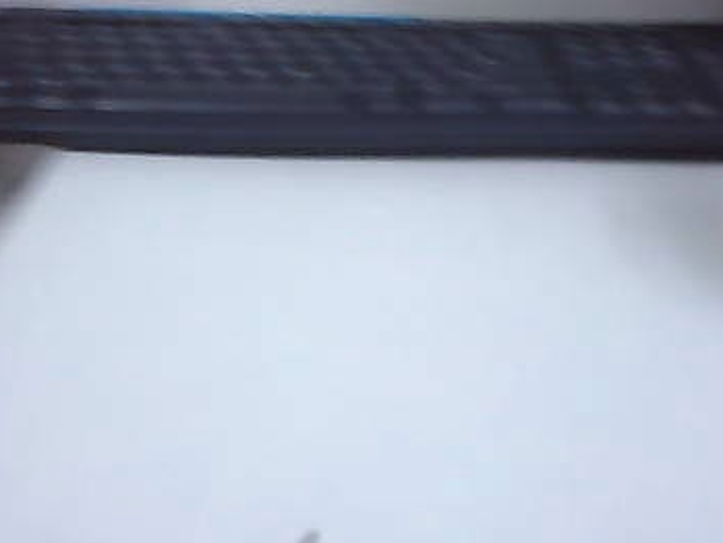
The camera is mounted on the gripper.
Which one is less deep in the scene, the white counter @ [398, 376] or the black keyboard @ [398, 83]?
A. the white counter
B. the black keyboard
A
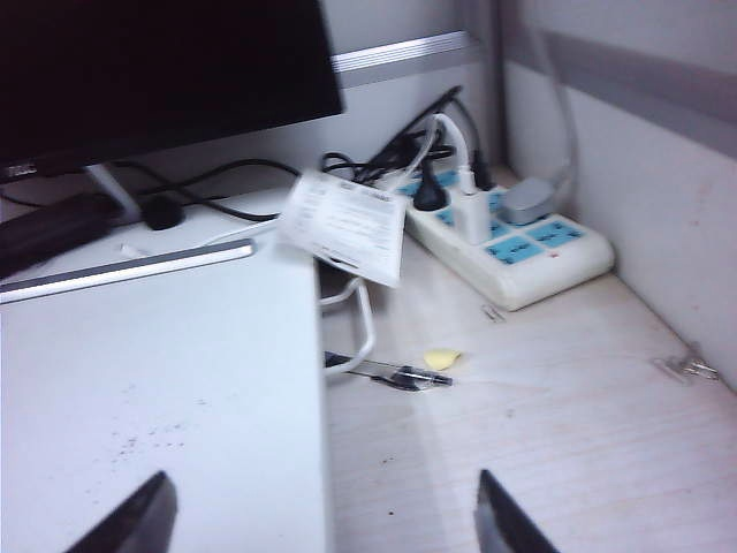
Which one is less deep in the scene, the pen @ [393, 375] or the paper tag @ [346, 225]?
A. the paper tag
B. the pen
B
